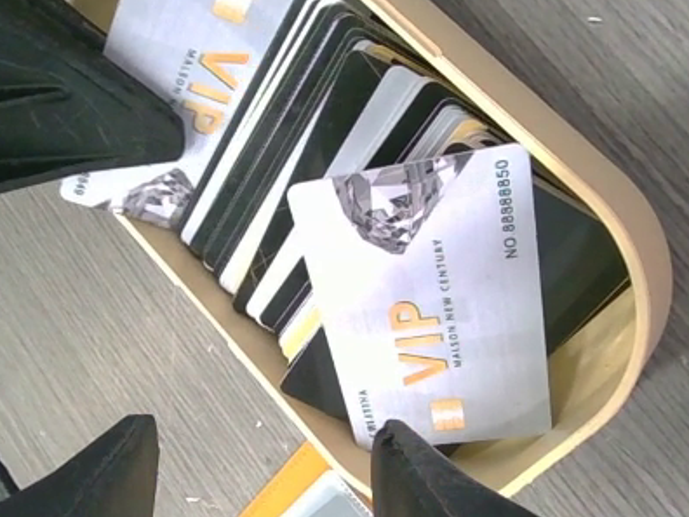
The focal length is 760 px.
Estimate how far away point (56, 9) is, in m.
0.188
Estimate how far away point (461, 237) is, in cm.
17.7
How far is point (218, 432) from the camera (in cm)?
29.9
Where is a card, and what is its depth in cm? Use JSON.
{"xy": [414, 228], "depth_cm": 17.8}
